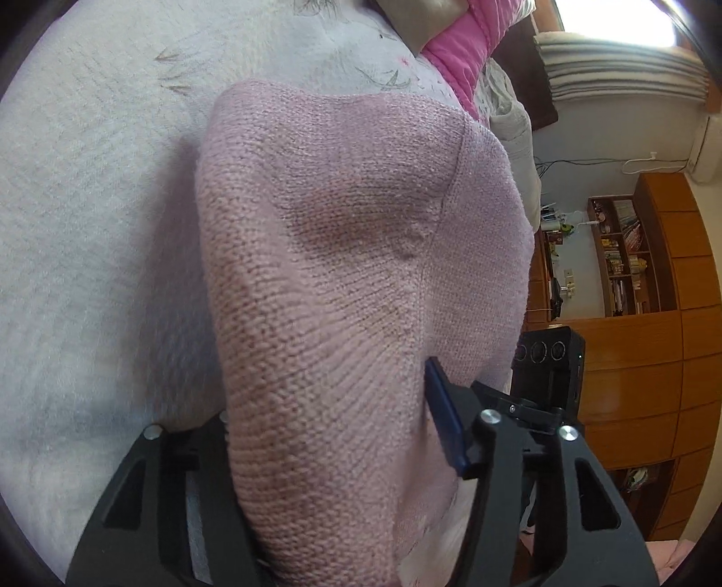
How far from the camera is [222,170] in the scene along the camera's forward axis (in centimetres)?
6.3

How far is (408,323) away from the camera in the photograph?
0.099 m

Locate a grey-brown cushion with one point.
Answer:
(424, 17)

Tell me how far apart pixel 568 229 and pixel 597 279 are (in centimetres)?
57.5

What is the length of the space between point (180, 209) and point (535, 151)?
93.57 inches

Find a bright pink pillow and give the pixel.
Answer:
[460,59]

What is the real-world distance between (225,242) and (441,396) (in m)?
0.084

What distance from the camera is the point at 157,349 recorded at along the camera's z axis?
6.8 centimetres

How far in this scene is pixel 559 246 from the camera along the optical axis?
7.396 feet

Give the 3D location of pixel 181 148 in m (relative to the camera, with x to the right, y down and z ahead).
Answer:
(-0.065, -0.053, 0.073)

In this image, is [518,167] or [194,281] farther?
[518,167]

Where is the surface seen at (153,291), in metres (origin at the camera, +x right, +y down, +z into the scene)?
(-0.065, -0.002, 0.068)

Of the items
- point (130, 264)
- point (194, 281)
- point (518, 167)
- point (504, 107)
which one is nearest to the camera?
point (130, 264)

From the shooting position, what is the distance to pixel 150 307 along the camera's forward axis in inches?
2.63

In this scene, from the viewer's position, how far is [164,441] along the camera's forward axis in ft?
0.188

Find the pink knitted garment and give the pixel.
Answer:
(342, 280)

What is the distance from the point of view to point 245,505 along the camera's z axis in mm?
47

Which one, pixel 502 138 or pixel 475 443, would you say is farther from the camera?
pixel 502 138

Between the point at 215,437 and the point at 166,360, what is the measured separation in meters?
0.029

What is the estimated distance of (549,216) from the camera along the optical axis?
2030 millimetres

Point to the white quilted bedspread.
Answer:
[90, 225]
